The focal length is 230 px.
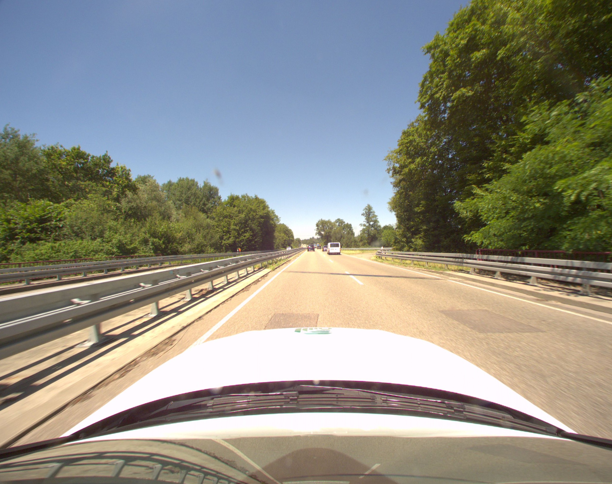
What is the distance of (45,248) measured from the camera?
662 inches

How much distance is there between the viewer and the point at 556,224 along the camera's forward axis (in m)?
7.58

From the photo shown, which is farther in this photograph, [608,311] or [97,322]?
[608,311]

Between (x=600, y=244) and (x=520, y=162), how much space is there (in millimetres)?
3094

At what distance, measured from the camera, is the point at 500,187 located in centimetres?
783

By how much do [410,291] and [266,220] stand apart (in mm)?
64539

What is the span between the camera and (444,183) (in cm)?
1605

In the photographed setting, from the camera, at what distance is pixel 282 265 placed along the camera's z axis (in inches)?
713

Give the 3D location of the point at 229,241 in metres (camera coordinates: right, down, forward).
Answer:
(-19.47, 0.19, 55.04)

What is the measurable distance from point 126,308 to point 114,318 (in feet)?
0.86

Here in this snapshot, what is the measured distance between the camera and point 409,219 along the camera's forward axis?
20.2m

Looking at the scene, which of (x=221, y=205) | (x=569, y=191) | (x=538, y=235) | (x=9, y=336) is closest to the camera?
(x=9, y=336)

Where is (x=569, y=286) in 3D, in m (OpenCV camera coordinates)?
(7.55, 1.31, 6.67)

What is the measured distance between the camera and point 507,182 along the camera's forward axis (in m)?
7.54

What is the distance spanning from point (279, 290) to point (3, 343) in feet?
19.4

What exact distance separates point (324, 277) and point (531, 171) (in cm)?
789

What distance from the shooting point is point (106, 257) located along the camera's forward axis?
16.0 metres

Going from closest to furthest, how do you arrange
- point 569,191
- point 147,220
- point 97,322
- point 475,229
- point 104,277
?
point 97,322, point 569,191, point 475,229, point 104,277, point 147,220

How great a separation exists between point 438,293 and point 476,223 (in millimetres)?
8512

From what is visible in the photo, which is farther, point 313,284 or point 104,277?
point 104,277

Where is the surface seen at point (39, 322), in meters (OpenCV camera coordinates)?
(-2.96, 0.89, 2.51)

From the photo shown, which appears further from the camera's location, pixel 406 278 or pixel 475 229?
pixel 475 229

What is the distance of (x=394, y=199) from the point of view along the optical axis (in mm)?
24754
